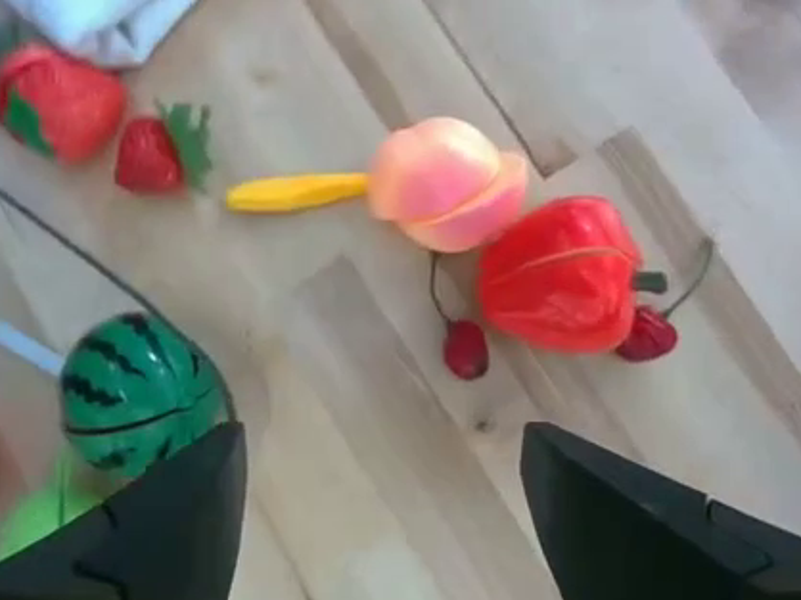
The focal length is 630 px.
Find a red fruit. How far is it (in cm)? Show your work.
Position in the image: (466, 353)
Edges: (465, 321), (465, 378)
Apparent size = 378 - 321 = 57 px
Real size ≈ 2.3 cm
Distance = focal length × real size / apparent size = 630 × 2.3 / 57 = 25.4 cm
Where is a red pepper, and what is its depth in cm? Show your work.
Position in the image: (560, 280)
Edges: (521, 220), (612, 350)
Apparent size = √((612 - 521)² + (350 - 220)²) = 159 px
Real size ≈ 5.9 cm
Distance = focal length × real size / apparent size = 630 × 5.9 / 159 = 23.4 cm
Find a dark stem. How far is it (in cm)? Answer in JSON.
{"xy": [709, 242], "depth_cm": 26.0}
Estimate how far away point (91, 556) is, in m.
0.061
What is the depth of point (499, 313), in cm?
23.3
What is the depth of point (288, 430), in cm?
27.4
